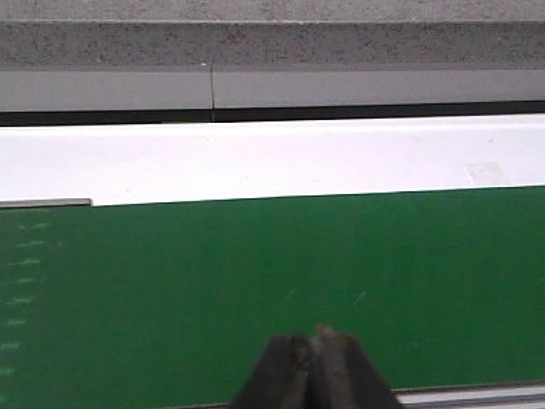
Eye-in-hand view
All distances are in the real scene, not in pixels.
[request] So how far is the point at 208,328 from the point at 84,380?
[reply] 63 millimetres
[request] please estimate depth for the point at 393,175
[reply] 564 millimetres
[request] Please estimate how far the point at 239,279 lies from the point at 150,356.
[reply] 66 millimetres
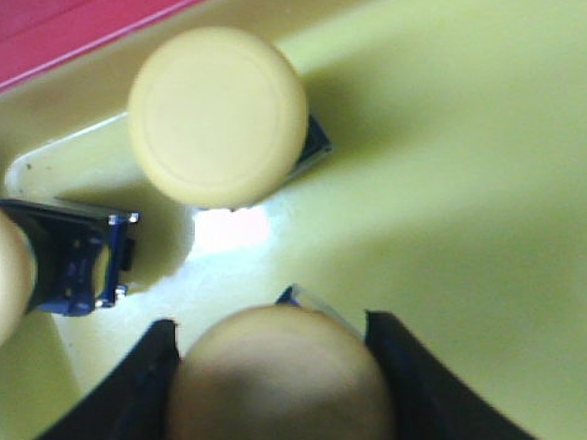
[request] So how far is the point at 577,423 from the point at 154,58?
[reply] 167 millimetres
[request] please estimate depth for the point at 107,329
[reply] 209 millimetres
[request] Please estimate how far the point at 107,329 lies from the point at 265,202.
[reply] 70 millimetres
